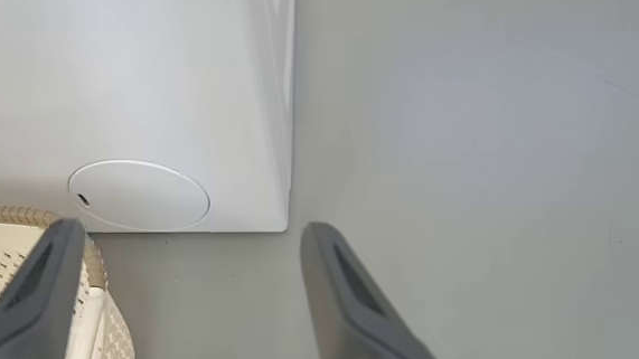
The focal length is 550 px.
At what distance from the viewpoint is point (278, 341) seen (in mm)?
413

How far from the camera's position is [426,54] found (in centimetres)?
55.8

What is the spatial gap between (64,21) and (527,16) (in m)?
0.464

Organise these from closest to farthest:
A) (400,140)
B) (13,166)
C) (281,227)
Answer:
(13,166) → (281,227) → (400,140)

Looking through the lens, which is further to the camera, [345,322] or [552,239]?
[552,239]

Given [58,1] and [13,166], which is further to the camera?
[13,166]

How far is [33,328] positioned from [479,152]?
0.460 metres

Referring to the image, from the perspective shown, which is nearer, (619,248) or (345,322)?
(345,322)

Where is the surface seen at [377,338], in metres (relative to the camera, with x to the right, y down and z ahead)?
(0.007, 0.021, 0.080)

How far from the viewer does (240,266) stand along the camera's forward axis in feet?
1.453

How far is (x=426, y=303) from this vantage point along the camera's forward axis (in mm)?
428

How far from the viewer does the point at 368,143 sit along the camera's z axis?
0.503 metres

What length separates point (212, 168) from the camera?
0.354 meters

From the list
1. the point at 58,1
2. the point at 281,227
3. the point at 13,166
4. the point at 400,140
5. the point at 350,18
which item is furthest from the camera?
the point at 350,18

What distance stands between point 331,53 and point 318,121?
0.284 ft

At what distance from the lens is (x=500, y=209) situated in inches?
18.38

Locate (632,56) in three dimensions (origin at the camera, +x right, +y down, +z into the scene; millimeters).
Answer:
(262, -107, 545)

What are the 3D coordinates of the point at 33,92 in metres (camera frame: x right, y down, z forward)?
(-0.159, -0.049, 0.284)

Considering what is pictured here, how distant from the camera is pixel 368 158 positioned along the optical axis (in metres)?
0.495

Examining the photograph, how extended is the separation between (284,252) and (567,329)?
19.2 cm

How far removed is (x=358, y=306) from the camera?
0.086 metres

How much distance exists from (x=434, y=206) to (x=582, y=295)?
0.361 ft

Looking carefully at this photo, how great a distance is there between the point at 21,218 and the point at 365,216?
0.264 m
